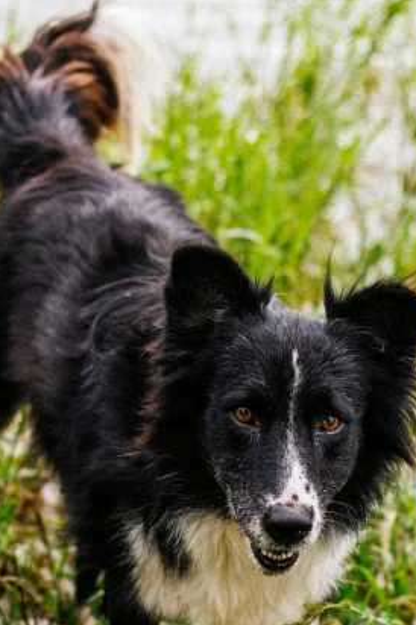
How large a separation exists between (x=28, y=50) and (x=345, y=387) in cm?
207

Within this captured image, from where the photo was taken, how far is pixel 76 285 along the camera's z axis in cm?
393

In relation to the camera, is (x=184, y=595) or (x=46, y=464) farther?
(x=46, y=464)

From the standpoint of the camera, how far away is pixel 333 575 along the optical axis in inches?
139

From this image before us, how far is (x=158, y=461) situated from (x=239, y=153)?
2.74m

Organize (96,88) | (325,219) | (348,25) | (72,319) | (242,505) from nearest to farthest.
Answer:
(242,505) < (72,319) < (96,88) < (325,219) < (348,25)

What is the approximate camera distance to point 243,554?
135 inches

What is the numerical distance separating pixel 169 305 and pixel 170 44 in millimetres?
4435

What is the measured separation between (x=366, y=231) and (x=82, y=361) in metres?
2.62

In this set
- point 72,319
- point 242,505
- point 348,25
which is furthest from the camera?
point 348,25

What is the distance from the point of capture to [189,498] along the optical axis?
3.36 meters

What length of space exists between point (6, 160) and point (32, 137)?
136 millimetres

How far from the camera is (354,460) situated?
3.34 m

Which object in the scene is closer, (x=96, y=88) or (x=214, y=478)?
(x=214, y=478)

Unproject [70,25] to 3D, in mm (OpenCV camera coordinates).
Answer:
(-462, -968, 4811)

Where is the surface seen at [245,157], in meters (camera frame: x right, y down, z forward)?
(0.16, -0.66, 6.01)

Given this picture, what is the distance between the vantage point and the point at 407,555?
4.23 metres

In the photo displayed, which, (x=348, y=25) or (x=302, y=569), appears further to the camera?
(x=348, y=25)

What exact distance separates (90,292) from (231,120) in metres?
2.76

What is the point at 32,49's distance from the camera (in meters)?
4.78

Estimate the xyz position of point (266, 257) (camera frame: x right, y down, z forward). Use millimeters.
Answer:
(228, -216, 5491)

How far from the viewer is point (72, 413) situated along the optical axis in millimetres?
3783

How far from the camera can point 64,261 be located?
4.01 meters
